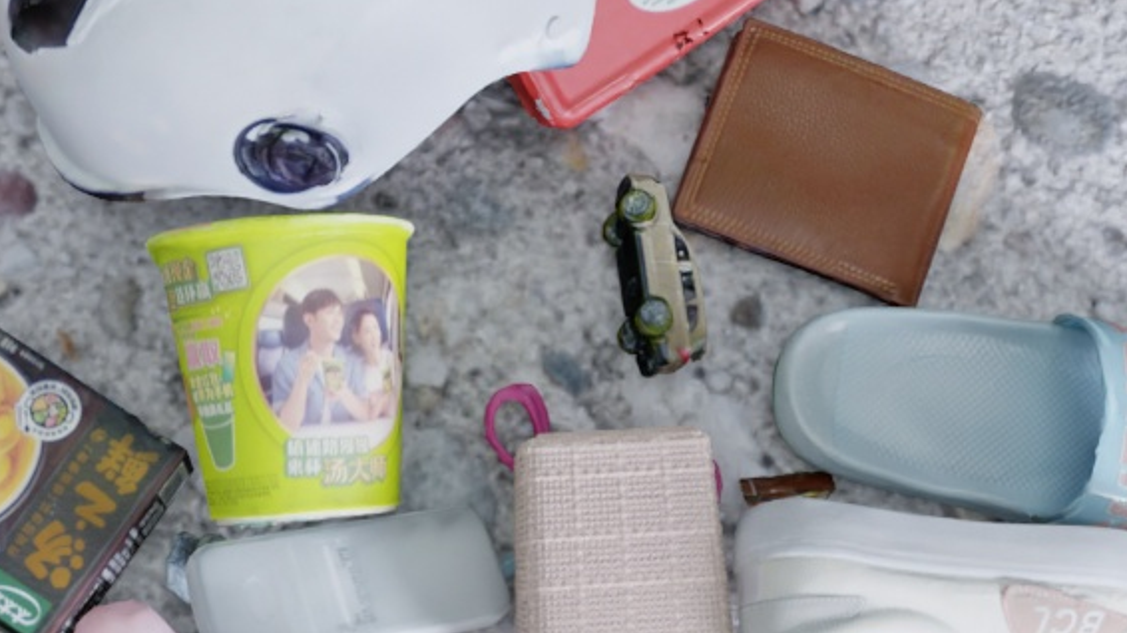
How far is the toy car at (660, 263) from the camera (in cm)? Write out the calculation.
Edges: (634, 174), (667, 373)
Physical size ≈ 9.0 cm
Apparent size = √((667 − 634)² + (373 − 174)²) = 202 px
Focal length ≈ 1830 px
Depth = focal length × physical size / apparent size = 1830 × 9.0 / 202 = 81.5 cm
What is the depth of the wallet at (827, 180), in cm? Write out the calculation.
Edges: (701, 119), (949, 214)
Physical size ≈ 12.1 cm
Apparent size = √((949 − 701)² + (214 − 119)²) = 266 px
Depth = focal length × physical size / apparent size = 1830 × 12.1 / 266 = 83.2 cm
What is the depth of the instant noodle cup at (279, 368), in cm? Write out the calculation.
Edges: (279, 214), (279, 523)
Physical size ≈ 13.0 cm
Apparent size = 523 − 214 = 309 px
Depth = focal length × physical size / apparent size = 1830 × 13.0 / 309 = 77.0 cm
